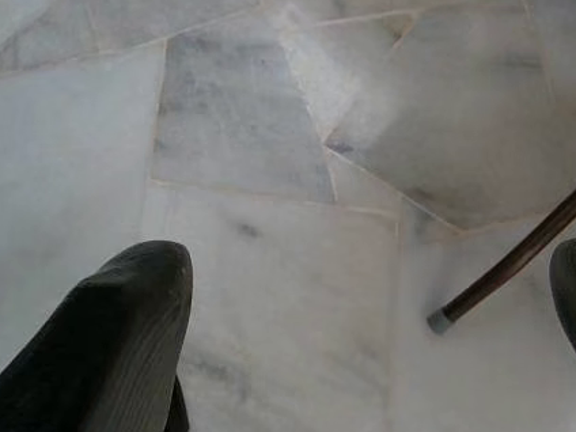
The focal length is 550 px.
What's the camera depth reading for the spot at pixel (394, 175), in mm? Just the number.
735

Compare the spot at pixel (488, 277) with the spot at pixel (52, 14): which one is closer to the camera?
spot at pixel (488, 277)

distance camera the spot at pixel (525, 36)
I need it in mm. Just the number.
796

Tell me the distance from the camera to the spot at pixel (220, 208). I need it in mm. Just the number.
709

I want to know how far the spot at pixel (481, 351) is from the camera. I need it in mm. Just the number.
724

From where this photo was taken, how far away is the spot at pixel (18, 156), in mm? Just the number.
705

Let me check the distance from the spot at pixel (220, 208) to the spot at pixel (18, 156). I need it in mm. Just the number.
268

